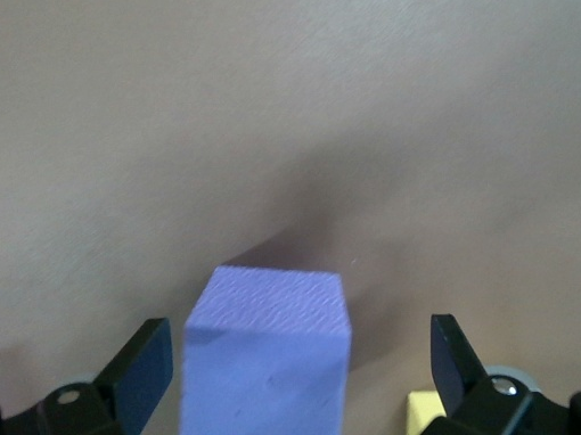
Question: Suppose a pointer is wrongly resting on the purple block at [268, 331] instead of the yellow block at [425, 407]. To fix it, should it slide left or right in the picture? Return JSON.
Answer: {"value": "right"}

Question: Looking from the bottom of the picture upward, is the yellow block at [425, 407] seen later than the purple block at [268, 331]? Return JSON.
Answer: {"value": "no"}

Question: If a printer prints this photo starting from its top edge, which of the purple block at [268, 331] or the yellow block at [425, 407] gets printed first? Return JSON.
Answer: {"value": "the purple block"}

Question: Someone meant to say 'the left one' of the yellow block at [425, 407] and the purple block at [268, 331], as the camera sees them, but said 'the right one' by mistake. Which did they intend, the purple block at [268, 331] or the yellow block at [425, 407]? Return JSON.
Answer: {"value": "the purple block"}

